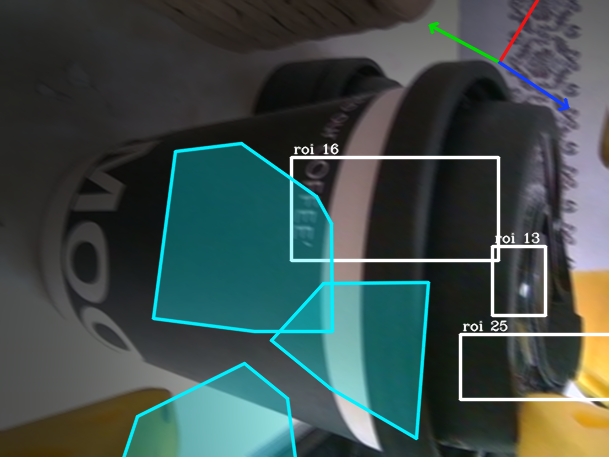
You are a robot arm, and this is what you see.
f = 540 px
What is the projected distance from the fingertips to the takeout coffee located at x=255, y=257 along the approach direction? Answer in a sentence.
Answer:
The axial distance from the jaws to the takeout coffee located at x=255, y=257 is 16 mm.
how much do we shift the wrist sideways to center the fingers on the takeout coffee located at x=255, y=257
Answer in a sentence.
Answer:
Lining my fingers up with the takeout coffee located at x=255, y=257 takes a sideways move of 17 mm left.
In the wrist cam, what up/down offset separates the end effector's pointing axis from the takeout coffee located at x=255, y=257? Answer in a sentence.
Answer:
In the tool frame, the up-or-down offset from the tool line to the takeout coffee located at x=255, y=257 is 23 mm up.
